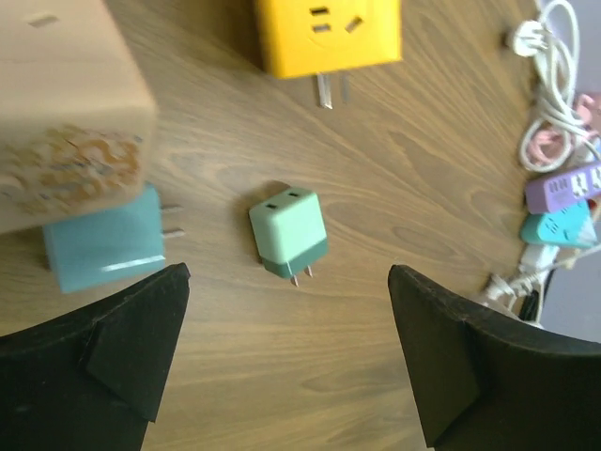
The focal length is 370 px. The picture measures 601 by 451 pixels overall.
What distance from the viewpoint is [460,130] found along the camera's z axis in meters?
0.38

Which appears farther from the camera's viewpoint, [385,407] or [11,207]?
[385,407]

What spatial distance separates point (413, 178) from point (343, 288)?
4.84 inches

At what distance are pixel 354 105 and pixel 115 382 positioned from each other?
232mm

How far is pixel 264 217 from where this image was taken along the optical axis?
8.60 inches

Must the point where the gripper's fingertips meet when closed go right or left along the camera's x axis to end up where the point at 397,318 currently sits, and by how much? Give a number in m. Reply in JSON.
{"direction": "right", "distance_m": 0.042}

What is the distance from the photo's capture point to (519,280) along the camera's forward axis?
1.993 ft

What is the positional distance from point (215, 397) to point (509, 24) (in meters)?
0.46

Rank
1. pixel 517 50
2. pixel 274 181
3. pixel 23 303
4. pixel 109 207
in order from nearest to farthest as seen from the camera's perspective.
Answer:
1. pixel 109 207
2. pixel 23 303
3. pixel 274 181
4. pixel 517 50

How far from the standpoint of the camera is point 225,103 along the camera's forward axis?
199mm

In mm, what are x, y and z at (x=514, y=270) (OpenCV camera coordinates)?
(358, 67, 619)

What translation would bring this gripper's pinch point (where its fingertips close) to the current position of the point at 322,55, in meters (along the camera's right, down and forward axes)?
(0.015, -0.095, 0.016)

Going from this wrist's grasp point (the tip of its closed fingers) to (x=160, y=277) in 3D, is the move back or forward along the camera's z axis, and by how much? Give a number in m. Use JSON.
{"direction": "back", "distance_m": 0.023}

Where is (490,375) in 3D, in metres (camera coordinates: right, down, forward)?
(0.037, 0.028, 0.071)

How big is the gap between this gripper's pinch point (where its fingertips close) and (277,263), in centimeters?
7.9

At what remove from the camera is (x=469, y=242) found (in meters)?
0.46

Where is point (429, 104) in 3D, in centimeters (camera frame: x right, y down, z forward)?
(11.4, -11.3, 32.9)

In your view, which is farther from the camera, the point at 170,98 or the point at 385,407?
the point at 385,407

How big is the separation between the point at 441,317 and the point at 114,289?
0.520ft

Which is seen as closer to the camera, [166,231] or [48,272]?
[48,272]

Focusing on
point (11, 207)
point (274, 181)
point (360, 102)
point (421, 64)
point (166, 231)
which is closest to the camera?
point (11, 207)

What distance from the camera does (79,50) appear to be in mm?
102

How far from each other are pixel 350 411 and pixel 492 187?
12.77 inches

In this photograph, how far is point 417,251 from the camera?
0.38 metres

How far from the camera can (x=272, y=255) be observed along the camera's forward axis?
0.23 meters

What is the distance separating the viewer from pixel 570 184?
0.55 m

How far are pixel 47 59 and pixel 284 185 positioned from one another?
0.15 meters
